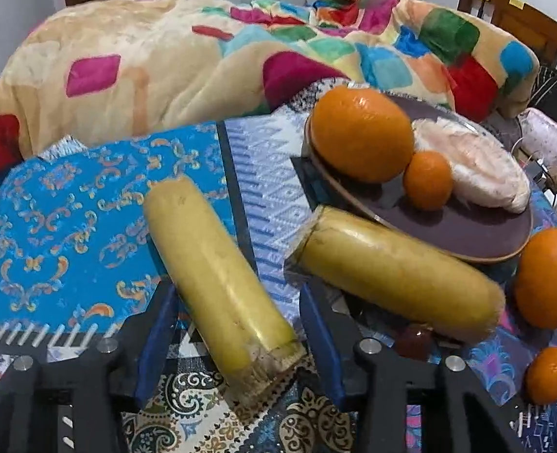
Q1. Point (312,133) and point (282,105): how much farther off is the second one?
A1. 8.2 in

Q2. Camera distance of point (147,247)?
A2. 6.0 in

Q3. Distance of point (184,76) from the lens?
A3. 14.7 in

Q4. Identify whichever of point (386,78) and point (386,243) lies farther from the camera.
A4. point (386,78)

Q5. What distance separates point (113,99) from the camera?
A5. 13.5 in

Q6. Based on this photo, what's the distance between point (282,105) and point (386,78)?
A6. 9.3 in

